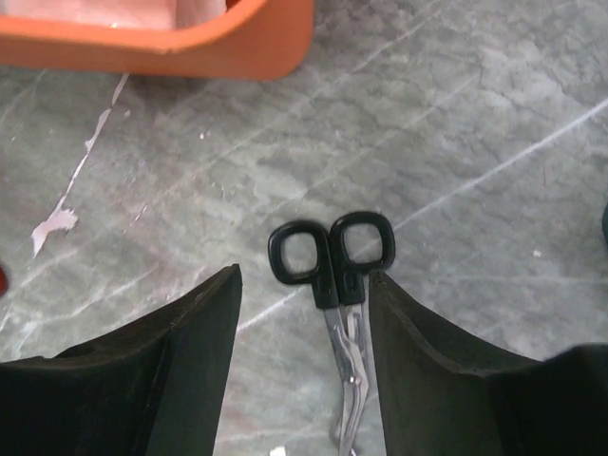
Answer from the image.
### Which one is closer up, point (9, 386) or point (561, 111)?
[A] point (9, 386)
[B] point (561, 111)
A

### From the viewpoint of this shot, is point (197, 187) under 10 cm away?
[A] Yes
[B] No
B

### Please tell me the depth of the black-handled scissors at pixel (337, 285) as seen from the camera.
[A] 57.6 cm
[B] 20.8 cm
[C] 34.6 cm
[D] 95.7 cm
B

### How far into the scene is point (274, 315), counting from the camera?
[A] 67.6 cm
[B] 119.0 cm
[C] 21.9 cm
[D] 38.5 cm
C

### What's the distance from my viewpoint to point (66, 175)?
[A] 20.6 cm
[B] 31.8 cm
A

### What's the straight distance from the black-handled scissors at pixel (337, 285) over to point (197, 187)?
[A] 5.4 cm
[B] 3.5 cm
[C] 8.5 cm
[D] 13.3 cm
C

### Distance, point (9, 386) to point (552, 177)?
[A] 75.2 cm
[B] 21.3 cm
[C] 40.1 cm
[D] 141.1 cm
B

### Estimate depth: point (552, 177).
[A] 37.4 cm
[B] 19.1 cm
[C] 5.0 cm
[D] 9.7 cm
B

